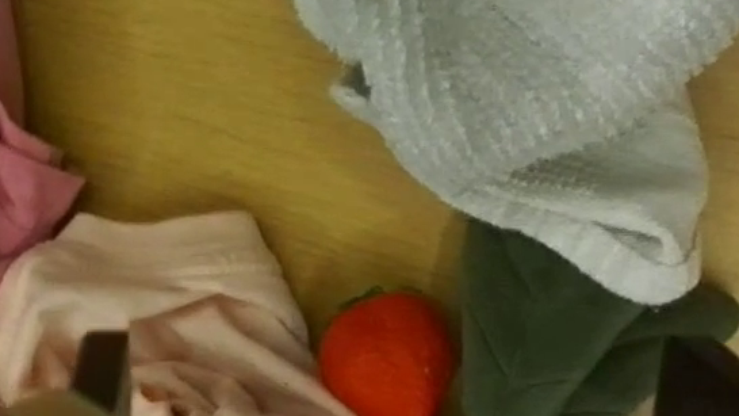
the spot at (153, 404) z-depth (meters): 0.318
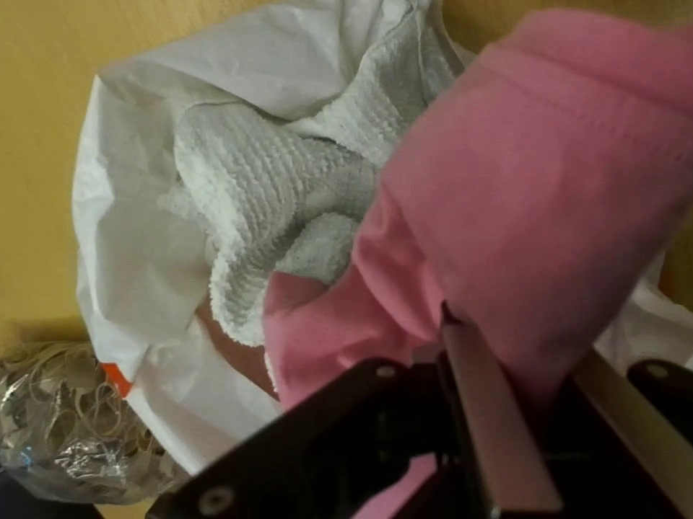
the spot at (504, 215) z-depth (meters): 0.117
